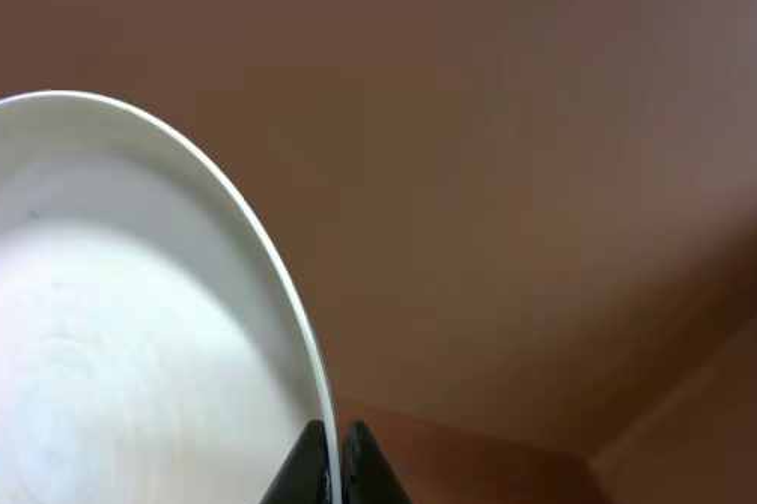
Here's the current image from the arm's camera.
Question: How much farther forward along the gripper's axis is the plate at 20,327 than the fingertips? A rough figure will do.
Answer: 4 cm

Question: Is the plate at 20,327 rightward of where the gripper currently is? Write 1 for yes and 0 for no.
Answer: 0

